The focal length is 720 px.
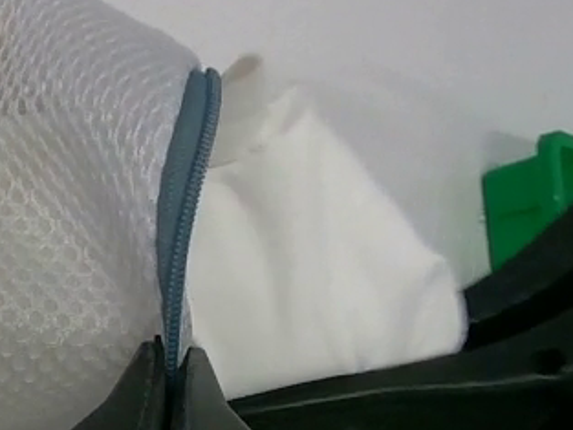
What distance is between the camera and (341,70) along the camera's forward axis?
460 mm

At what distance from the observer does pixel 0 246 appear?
7.34 inches

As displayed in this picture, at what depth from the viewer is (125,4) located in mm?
355

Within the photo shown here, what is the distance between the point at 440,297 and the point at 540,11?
0.562 meters

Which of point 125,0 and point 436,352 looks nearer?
point 436,352

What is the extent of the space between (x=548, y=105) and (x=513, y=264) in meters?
0.490

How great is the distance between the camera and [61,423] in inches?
7.03

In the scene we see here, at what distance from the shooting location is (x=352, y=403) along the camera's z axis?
158 millimetres

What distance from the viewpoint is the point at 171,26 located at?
1.222 ft

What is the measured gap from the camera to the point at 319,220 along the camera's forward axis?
0.575 ft

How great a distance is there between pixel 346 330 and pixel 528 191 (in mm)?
377

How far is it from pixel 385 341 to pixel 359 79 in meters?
0.326

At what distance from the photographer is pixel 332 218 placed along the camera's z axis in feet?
0.579

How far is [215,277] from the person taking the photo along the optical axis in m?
0.170

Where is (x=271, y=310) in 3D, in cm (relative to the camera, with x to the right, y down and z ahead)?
(-0.4, 2.3, 16.9)

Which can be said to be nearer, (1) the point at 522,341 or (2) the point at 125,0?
(1) the point at 522,341

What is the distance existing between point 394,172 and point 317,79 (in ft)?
0.269

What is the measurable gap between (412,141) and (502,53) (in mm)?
159

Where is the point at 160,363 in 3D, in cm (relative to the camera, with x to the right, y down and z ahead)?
(-2.3, 2.7, 12.8)

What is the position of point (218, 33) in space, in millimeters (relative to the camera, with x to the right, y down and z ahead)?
(-37, -97, 394)
